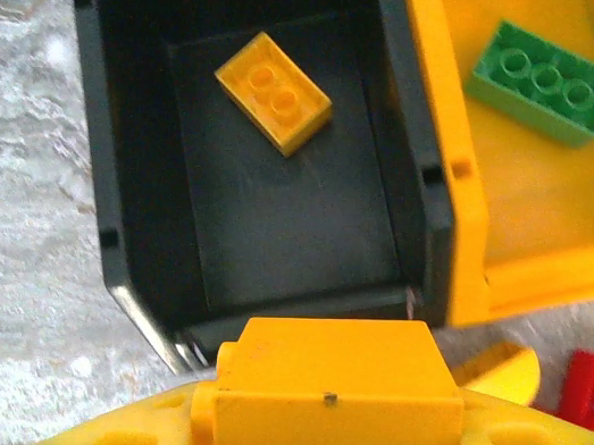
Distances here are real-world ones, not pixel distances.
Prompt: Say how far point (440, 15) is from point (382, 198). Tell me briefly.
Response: Approximately 3.6 inches.

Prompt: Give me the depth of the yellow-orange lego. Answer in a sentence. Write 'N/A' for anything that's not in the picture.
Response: It's 2.9 inches away.

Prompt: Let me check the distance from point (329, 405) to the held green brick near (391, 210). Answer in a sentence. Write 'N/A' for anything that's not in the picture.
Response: N/A

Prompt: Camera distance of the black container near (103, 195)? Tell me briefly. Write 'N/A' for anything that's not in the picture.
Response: Estimated at 6.2 inches.

